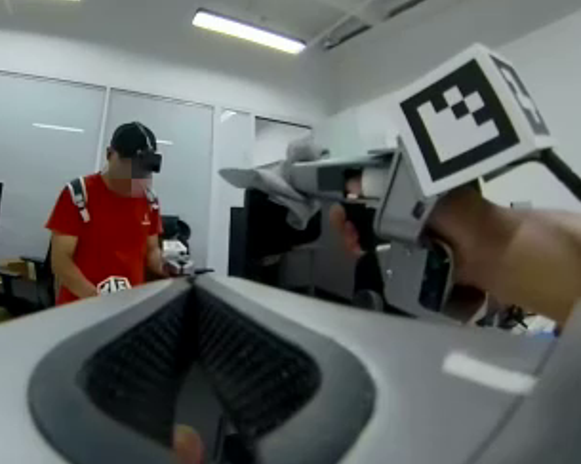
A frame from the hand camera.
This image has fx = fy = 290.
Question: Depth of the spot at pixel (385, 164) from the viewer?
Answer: about 20.3 centimeters

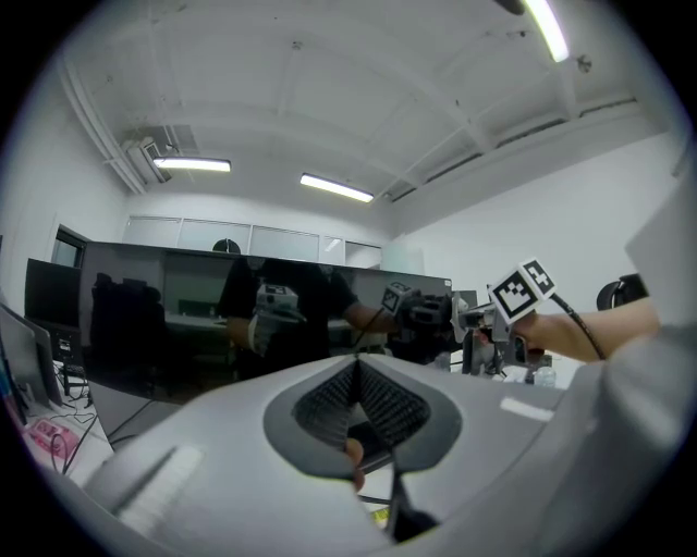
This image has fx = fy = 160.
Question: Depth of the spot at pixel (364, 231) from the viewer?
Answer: about 338.3 centimeters

